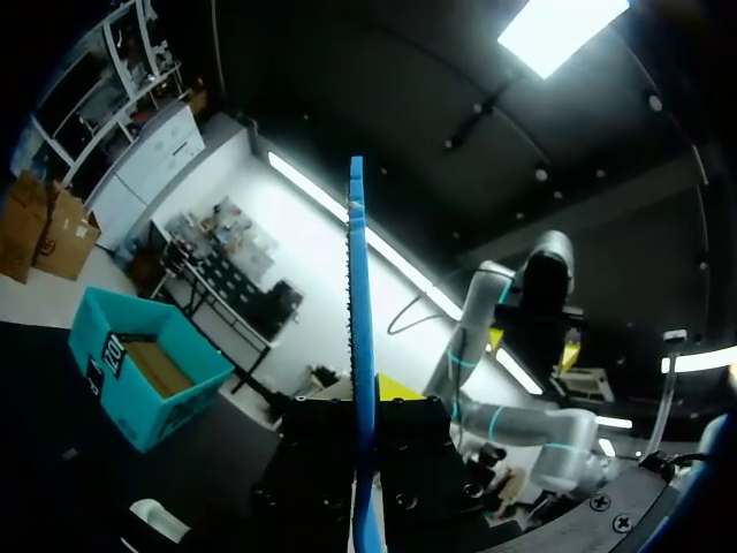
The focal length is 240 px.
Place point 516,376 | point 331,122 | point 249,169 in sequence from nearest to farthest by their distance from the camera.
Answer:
point 331,122
point 249,169
point 516,376

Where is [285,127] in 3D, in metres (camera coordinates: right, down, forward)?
(-1.232, -2.275, 2.879)

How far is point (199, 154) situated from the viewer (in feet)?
7.532

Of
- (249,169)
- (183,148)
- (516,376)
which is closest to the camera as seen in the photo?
(183,148)

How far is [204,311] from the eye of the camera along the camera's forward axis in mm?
2709

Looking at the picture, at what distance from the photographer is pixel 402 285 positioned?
3.457 m

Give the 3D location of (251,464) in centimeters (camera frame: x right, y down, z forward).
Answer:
(-30.7, 47.4, 44.7)

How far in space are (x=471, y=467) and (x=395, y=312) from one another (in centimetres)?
242.5

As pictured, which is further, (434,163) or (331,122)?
(331,122)

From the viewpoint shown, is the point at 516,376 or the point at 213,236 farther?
the point at 516,376

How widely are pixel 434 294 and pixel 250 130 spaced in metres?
3.591

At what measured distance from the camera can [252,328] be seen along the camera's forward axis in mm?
2417

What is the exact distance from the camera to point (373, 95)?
6.569 feet

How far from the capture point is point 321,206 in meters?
3.380

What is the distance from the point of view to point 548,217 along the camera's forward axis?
1611 mm

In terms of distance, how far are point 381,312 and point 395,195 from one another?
1.629 m

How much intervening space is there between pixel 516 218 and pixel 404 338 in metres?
2.126

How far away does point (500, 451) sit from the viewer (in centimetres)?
268.6

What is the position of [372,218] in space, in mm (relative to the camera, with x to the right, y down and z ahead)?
(44, -857, 3155)

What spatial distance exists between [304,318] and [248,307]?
0.757 metres

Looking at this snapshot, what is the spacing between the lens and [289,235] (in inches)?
124.29

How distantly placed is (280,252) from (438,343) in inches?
101.50

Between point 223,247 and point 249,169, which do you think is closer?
point 223,247
